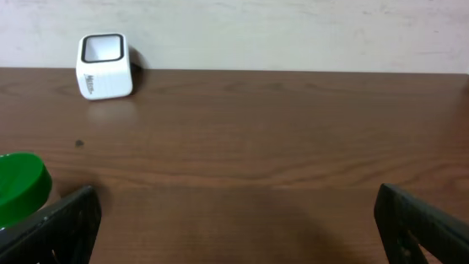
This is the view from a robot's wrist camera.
In the photo, the green lid at (8, 180) is found to the left of the gripper.
Measured along the approach axis, the fingertips are short of the green lid at (8, 180) by 95 millimeters.
